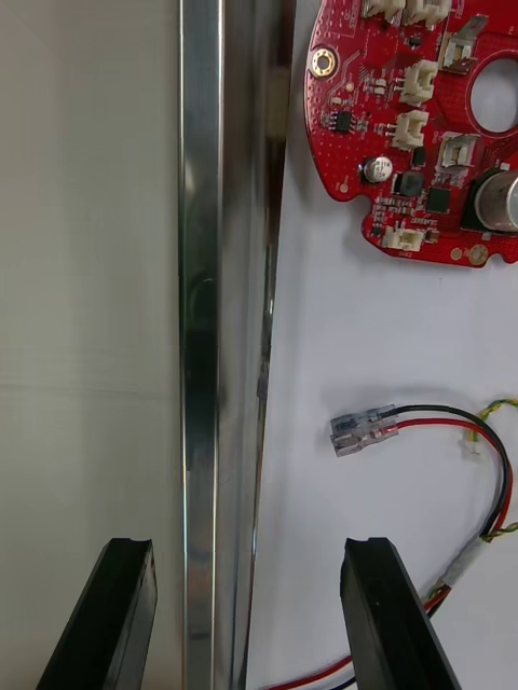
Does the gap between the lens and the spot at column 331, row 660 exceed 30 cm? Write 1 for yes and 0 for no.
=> 0
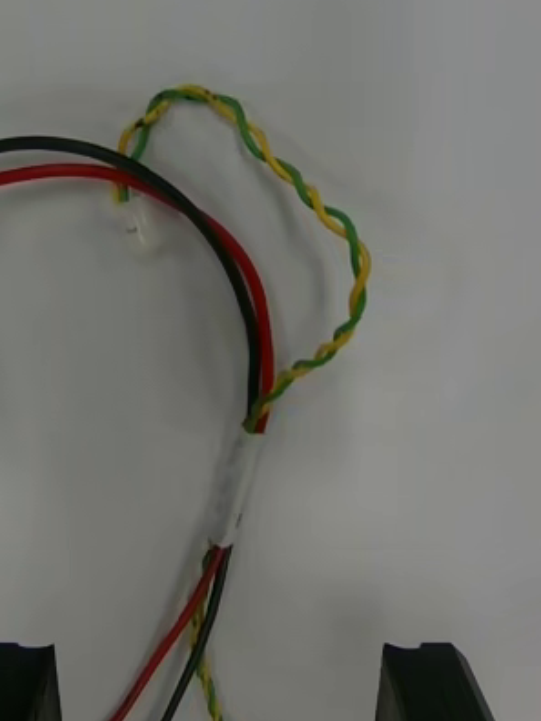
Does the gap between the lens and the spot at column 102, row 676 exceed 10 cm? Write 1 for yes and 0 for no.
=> 1
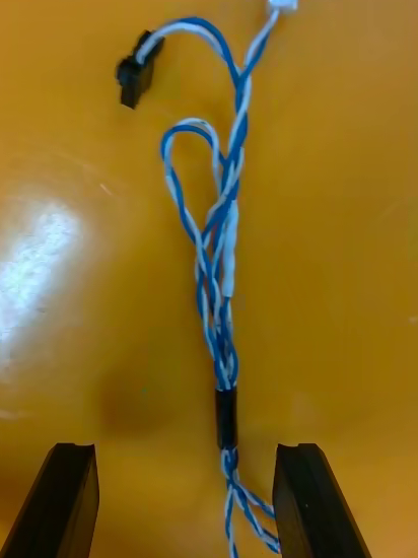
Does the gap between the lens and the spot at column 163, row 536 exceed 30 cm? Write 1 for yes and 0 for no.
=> 0
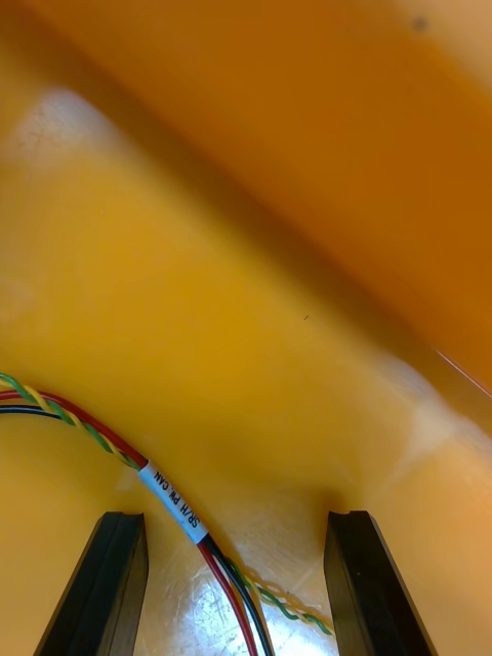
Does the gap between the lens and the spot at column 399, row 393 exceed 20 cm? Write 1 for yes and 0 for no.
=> 0
